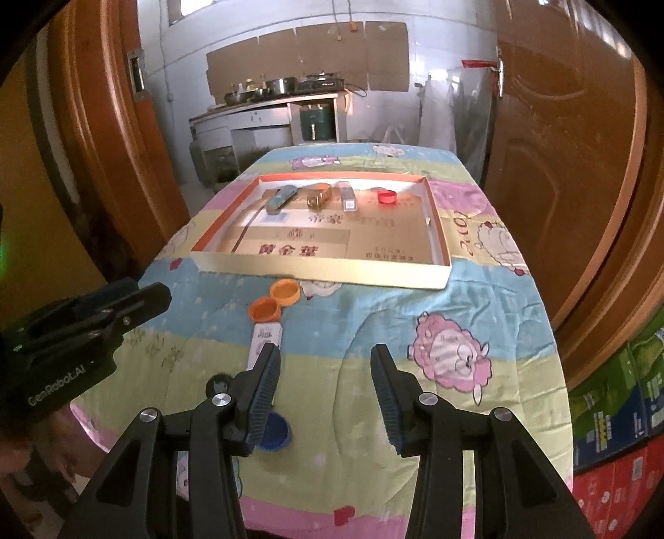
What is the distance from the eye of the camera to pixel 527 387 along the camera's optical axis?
16.0cm

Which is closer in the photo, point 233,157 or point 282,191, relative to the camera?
point 282,191

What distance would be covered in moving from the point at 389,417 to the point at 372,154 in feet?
2.020

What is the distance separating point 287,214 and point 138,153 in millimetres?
262

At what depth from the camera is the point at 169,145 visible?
2.188 metres

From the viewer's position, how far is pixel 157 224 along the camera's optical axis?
34.7 cm

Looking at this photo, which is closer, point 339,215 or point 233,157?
point 339,215

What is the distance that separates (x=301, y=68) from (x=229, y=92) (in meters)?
0.716

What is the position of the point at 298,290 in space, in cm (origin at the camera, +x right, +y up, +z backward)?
(-2.9, -0.7, -25.3)

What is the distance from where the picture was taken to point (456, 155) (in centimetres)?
127.4

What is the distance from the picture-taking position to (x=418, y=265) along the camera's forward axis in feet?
0.753

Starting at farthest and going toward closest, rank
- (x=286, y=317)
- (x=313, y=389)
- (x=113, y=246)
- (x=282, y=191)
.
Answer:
1. (x=282, y=191)
2. (x=113, y=246)
3. (x=286, y=317)
4. (x=313, y=389)

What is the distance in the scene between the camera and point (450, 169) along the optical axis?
1.610 ft

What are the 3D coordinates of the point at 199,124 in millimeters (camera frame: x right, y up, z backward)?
(-1019, 1274, -1566)

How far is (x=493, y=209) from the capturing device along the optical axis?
14.32 inches

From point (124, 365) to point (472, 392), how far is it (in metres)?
0.345

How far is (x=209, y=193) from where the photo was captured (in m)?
2.113

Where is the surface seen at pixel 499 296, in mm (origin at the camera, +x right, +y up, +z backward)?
(187, -14, -233)

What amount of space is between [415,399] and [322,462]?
0.119 meters

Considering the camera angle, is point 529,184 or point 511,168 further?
point 511,168

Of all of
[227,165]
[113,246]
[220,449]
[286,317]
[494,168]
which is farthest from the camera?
[227,165]

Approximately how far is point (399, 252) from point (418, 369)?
14.7 centimetres

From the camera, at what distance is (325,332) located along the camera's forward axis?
0.227 m
